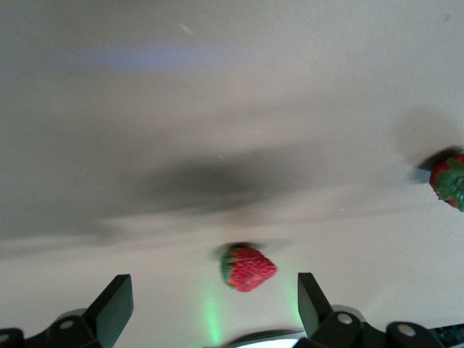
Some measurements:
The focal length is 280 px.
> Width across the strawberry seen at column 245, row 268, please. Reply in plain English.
Somewhere near 3.2 cm.
